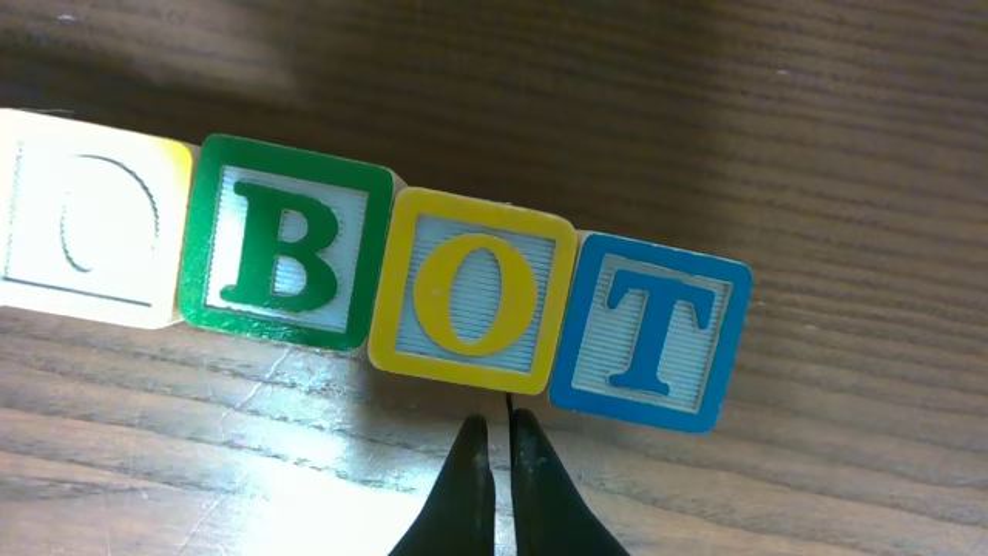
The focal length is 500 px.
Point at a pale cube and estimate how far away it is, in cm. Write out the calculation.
Position in the image: (85, 216)
Endpoints: (78, 316), (99, 126)
Span in the image = √((99 - 78)² + (316 - 126)²) = 191 px
Real span ≈ 2.9 cm
Depth = focal length × real span / span in the image = 500 × 2.9 / 191 = 7.6 cm
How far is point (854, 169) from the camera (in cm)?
11.1
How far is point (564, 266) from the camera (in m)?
0.08
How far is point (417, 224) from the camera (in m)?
0.08
